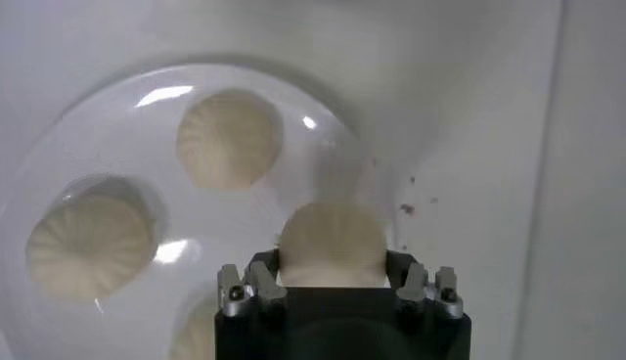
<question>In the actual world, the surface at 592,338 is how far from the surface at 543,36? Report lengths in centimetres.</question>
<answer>about 28.3 cm</answer>
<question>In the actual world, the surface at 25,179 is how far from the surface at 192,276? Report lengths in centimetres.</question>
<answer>about 16.8 cm</answer>
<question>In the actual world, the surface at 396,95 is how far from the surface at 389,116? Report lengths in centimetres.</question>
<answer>about 2.2 cm</answer>
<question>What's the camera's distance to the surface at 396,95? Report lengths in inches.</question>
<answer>about 12.6 in</answer>
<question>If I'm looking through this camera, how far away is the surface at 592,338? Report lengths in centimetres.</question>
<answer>about 25.8 cm</answer>
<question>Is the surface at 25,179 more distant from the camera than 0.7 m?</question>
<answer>no</answer>
